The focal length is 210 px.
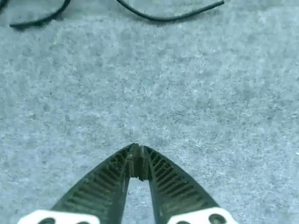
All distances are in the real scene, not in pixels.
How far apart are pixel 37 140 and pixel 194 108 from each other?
14.6 cm

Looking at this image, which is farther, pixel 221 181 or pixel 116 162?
pixel 221 181

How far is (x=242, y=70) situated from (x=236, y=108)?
0.110 ft

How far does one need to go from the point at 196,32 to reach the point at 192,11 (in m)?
0.018

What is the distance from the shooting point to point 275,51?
0.593ft

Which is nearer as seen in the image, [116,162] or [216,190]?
[116,162]

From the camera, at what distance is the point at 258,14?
182 millimetres

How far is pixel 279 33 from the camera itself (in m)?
0.181

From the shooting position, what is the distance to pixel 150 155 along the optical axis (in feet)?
0.383

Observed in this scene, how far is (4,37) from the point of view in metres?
0.196

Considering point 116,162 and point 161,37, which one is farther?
point 161,37

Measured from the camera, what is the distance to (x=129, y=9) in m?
0.186

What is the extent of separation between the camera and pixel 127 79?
188 mm

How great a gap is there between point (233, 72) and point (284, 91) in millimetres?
46

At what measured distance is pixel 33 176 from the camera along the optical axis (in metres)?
0.197

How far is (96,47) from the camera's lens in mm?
190

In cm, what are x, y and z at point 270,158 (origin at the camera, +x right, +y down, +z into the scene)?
(9.8, 4.0, 18.3)

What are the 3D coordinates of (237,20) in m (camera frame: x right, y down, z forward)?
(0.070, -0.079, 0.183)

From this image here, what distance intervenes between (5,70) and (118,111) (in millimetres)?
115

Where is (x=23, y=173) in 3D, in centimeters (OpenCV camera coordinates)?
(-12.4, 5.8, 19.8)

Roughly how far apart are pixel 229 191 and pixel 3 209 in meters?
0.212
